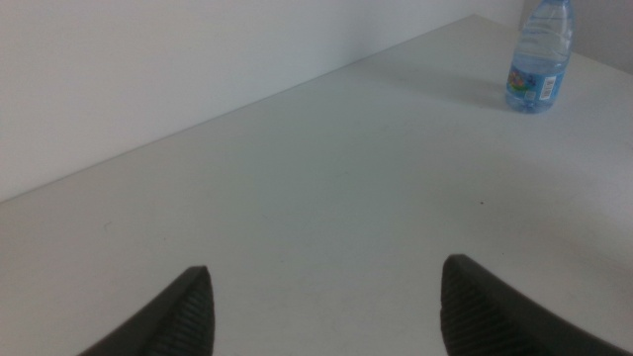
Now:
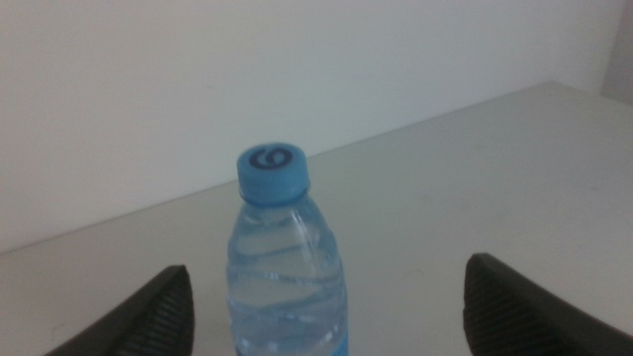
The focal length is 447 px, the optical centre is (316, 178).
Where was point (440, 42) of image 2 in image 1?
out of view
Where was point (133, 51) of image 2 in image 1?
[109, 33]
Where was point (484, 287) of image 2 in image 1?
on the gripper
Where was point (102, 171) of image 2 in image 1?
[99, 126]
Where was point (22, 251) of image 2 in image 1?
[50, 191]
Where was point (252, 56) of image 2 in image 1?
[203, 24]
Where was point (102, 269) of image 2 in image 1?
[114, 197]
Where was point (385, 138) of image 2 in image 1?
[320, 75]
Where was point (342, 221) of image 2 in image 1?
[285, 147]
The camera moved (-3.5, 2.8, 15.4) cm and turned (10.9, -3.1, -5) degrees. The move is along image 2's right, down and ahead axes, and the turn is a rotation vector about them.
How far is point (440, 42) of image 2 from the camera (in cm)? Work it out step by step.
Match in image 1: out of view, so can't triangulate
Depth ≈ 55.3 cm
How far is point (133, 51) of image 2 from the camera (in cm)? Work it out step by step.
Match in image 1: (109, 33)
Lens distortion: small
Corrected for the turn = (109, 33) rotated by (-10.9, 3.1, 5) degrees = (155, 110)
Parallax in y = 110 - 51 = 59 px
Pixels from centre = 110 - 178 = -68 px
Depth = (focal length × move down - pixels from centre × move ahead) / parallax = (447 × 2.8 - (-68) × 15.4) / 59 = (1251.6 - (-1047.2)) / 59 = 2298.8 / 59 = 39.0 cm
